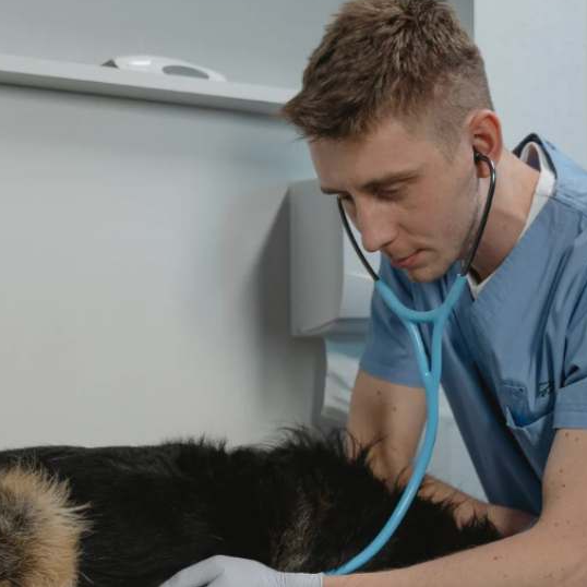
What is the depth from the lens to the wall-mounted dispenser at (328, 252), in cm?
196.6
